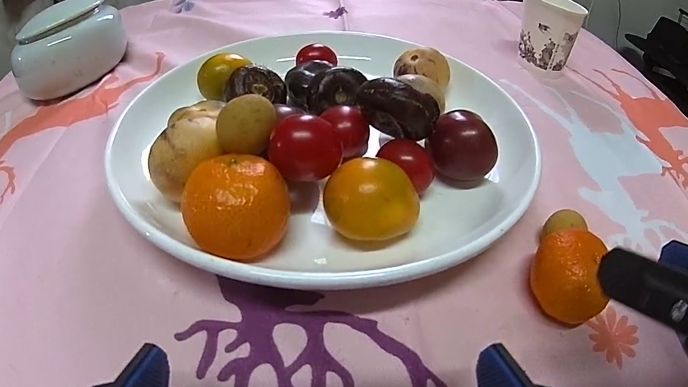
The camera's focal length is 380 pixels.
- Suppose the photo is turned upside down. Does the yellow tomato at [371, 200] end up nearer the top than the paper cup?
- Yes.
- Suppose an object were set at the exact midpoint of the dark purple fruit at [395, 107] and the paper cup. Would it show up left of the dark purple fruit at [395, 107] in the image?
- No.
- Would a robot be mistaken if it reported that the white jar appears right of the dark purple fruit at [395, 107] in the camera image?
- Yes.
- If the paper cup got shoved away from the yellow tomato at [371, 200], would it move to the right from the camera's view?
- Yes.
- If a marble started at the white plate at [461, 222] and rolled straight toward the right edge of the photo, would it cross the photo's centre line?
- No.
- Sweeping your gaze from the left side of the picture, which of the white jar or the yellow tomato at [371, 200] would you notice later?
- The yellow tomato.
